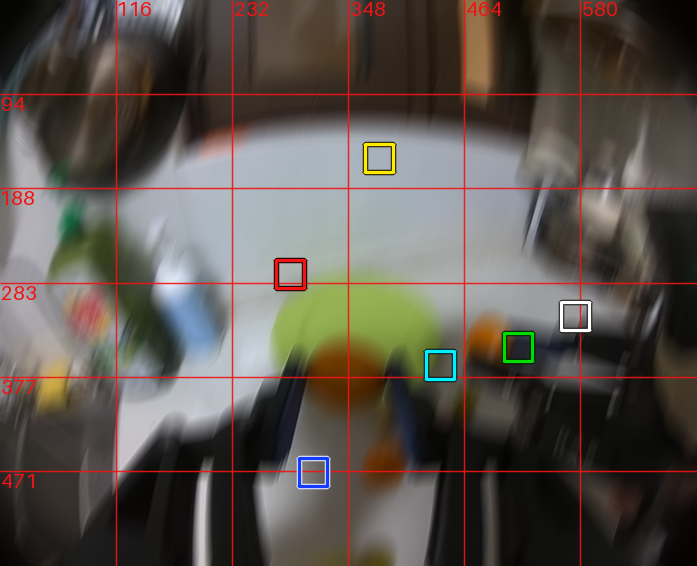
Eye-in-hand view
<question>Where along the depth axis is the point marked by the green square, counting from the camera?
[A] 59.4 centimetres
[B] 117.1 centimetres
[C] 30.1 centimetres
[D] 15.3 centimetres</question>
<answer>D</answer>
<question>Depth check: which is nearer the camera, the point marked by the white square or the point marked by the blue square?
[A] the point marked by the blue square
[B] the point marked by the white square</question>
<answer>A</answer>
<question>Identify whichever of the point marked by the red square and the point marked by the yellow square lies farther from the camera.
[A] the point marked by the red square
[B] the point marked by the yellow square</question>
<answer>A</answer>
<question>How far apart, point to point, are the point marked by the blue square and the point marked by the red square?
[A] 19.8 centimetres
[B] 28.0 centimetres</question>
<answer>B</answer>
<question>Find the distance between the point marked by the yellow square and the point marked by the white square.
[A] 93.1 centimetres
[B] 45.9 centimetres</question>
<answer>B</answer>
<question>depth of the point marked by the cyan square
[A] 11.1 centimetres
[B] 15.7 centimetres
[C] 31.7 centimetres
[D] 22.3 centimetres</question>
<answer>C</answer>
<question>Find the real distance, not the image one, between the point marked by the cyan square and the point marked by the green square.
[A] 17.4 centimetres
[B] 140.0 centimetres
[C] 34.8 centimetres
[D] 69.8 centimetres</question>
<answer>A</answer>
